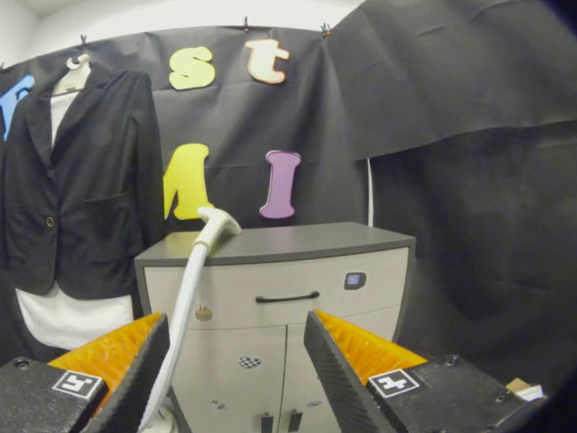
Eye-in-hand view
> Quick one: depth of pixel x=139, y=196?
Close to 0.511 m.
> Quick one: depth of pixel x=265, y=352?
Close to 0.464 m.
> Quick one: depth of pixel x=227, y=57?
Close to 0.973 m.
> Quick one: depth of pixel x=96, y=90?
Close to 0.448 m.
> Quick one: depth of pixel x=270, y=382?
Close to 0.473 m.
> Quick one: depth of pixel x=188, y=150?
Close to 0.955 m.
